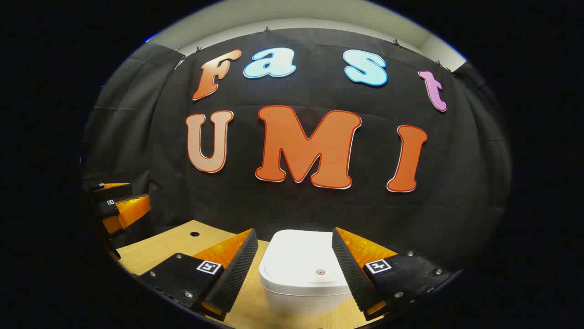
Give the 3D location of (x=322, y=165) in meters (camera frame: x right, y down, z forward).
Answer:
(0.095, -0.012, 0.465)

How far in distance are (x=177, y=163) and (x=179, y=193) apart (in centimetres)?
19.1

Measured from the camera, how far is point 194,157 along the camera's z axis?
1.885 feet

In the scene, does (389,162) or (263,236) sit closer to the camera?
(389,162)

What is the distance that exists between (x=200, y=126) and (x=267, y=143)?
13.91 inches

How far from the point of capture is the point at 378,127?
0.408m

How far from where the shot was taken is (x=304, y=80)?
1.396 feet

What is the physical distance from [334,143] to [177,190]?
84.5 cm

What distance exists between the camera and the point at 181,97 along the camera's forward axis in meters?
0.510

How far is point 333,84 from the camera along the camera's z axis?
0.411 m

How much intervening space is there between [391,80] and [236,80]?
2.044 ft

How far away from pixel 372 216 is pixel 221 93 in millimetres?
823

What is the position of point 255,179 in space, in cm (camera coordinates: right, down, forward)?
(-13.8, 4.8, 52.6)

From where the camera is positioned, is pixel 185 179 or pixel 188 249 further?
pixel 185 179

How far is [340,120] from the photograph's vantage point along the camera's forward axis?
16.82 inches

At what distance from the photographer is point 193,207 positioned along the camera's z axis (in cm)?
65.4

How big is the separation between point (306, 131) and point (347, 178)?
0.721 ft

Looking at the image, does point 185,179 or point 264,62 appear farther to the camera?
point 185,179

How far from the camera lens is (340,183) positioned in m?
0.465

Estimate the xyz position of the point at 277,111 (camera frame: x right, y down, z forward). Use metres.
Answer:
(-0.054, -0.217, 0.458)

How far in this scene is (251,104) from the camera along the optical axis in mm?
473
